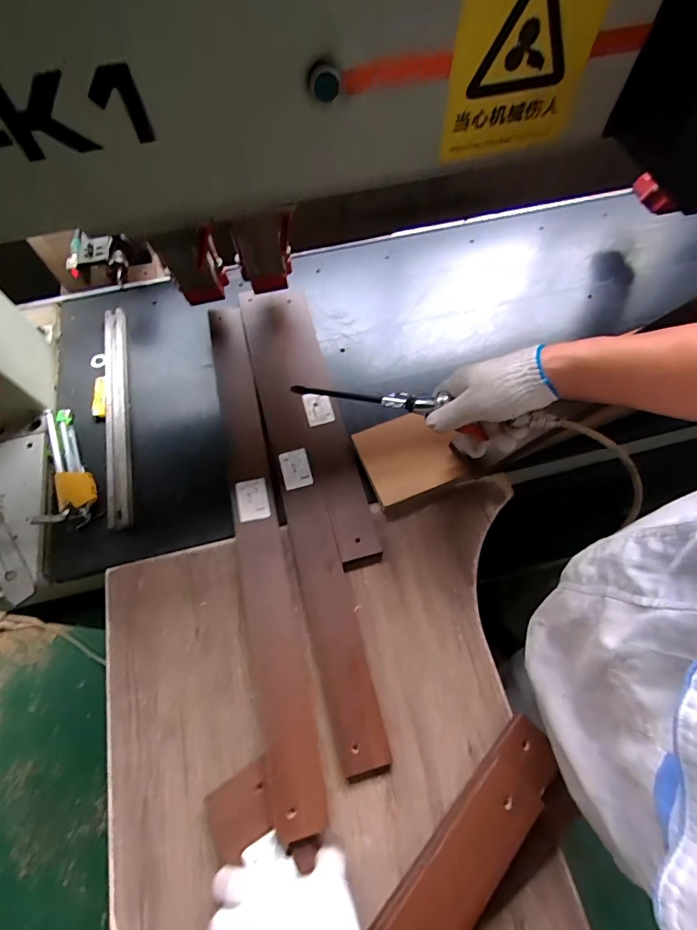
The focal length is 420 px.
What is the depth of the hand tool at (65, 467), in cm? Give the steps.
Edges: (68, 409), (53, 524)
Actual size across the view ≈ 17.1 cm
Size in the image = √((68 − 53)² + (524 − 409)²) = 116 px
Distance = focal length × actual size / size in the image = 420 × 17.1 / 116 = 61.9 cm
